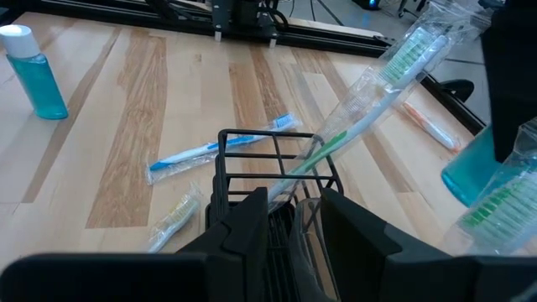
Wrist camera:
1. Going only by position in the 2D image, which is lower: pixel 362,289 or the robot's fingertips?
pixel 362,289
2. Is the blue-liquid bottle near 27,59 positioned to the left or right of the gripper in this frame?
left
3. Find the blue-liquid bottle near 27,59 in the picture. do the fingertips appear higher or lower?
lower
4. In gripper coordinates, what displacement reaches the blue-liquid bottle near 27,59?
22.9 cm to the left, then 4.9 cm up, then 16.2 cm forward
